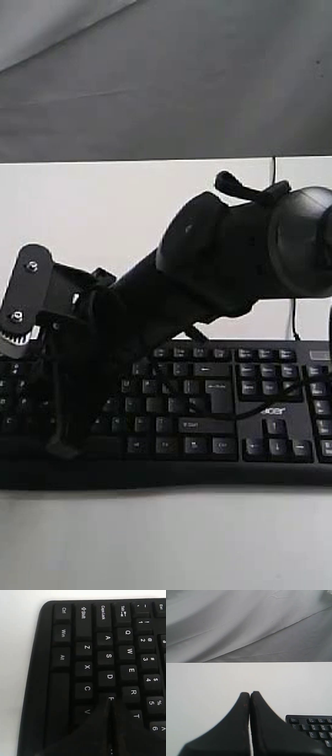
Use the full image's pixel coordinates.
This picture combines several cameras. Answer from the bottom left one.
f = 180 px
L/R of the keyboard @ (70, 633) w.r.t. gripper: left
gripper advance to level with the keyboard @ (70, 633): 6.4 centimeters
